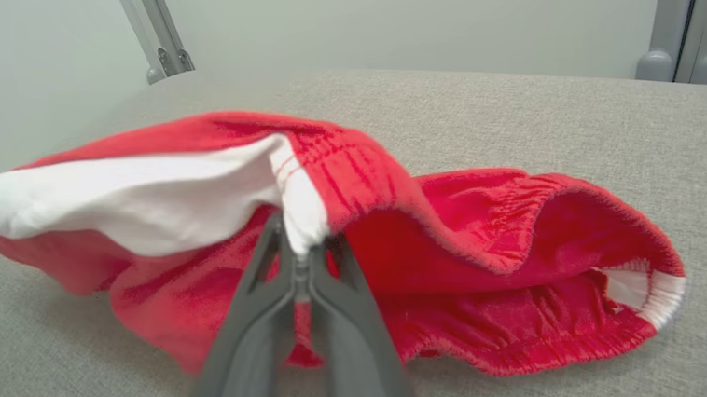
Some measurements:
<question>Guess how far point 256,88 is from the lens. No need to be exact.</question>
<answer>49 cm</answer>
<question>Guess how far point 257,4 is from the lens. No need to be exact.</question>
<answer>92 cm</answer>
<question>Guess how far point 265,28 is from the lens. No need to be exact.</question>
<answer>95 cm</answer>
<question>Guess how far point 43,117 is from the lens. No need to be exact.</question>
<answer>81 cm</answer>
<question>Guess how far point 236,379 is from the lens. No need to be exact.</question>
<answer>6 cm</answer>
